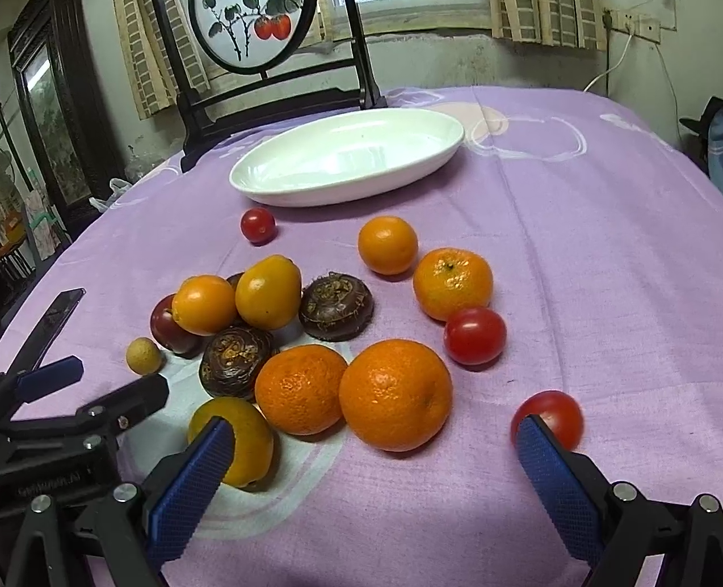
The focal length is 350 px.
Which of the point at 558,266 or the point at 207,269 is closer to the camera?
the point at 558,266

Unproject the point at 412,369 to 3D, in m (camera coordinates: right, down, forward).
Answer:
(0.019, 0.028, 0.124)

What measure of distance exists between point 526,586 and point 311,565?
0.276 ft

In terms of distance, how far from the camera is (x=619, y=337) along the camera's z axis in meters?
0.148

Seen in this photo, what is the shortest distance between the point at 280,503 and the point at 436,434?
76 mm

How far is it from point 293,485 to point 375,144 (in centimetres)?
38.0

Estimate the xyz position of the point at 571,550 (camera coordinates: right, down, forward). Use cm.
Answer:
(5.3, 6.4, 5.8)

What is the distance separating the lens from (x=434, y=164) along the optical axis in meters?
0.282

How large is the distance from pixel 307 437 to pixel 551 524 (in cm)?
11.4

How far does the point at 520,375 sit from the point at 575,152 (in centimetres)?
29.2

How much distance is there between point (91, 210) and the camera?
1.296 meters

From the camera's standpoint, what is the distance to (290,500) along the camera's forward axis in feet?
0.426

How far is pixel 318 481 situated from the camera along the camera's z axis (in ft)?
0.443

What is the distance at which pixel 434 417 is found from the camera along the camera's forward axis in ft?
0.409

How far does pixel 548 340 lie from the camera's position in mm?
162

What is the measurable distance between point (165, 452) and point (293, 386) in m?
0.095

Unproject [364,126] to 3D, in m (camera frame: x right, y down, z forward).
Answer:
(0.002, -0.226, 0.435)

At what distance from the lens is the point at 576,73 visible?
79.2 cm

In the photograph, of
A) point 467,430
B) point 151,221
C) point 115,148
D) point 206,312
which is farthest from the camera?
point 115,148

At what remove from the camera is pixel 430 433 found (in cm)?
12.6

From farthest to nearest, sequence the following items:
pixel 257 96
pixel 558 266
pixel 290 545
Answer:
pixel 257 96 > pixel 558 266 > pixel 290 545

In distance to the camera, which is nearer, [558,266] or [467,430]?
[467,430]

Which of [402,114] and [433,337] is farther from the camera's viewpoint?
[402,114]
